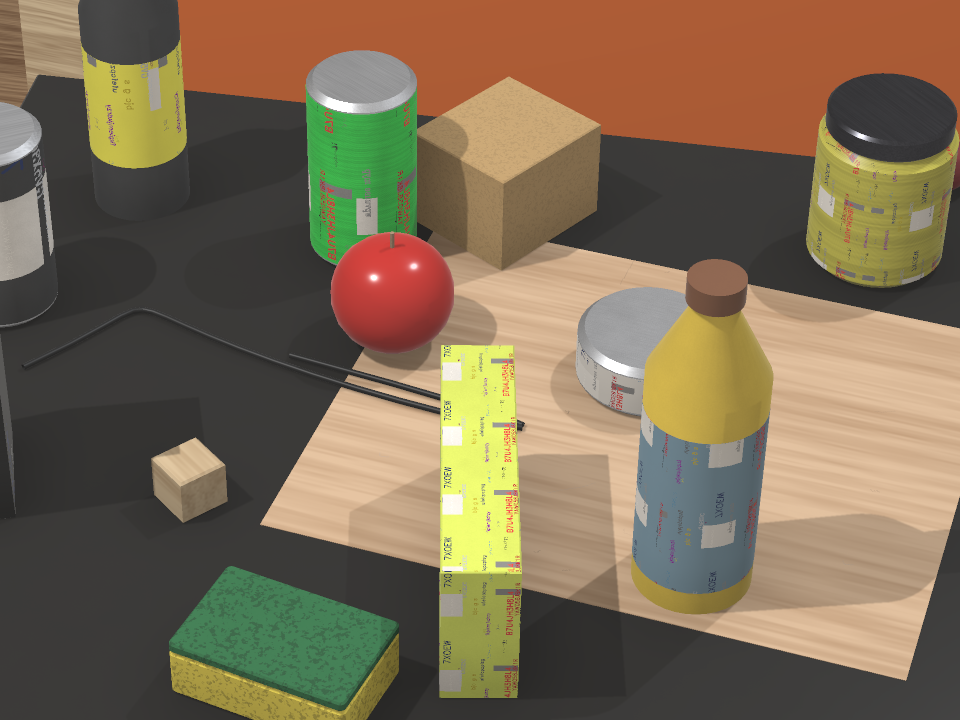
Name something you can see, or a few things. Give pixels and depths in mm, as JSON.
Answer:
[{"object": "jar", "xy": [883, 180], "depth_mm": 1574}, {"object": "bottle", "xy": [702, 450], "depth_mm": 1335}]

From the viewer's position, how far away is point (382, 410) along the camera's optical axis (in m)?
1.53

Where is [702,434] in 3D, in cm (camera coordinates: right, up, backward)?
(11.1, -3.7, -132.9)

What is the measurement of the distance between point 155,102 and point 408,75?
160 millimetres

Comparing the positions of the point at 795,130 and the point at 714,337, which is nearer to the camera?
the point at 714,337

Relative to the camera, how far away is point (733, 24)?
1847 millimetres

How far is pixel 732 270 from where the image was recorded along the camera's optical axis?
1312 mm

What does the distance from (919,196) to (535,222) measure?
0.767ft

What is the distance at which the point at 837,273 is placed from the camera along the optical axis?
5.342 ft

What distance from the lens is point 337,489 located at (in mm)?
1479

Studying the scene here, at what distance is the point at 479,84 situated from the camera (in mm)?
1912

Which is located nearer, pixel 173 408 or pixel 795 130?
pixel 173 408

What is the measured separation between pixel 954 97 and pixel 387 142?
0.48 metres

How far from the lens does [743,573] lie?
4.606 feet

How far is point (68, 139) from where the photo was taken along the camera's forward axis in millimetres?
1742

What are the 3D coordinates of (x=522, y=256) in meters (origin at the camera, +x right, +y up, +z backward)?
(0.026, 0.064, -1.647)

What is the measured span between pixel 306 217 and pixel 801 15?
0.39 metres

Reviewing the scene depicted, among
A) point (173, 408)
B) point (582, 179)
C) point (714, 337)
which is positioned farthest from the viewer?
point (582, 179)
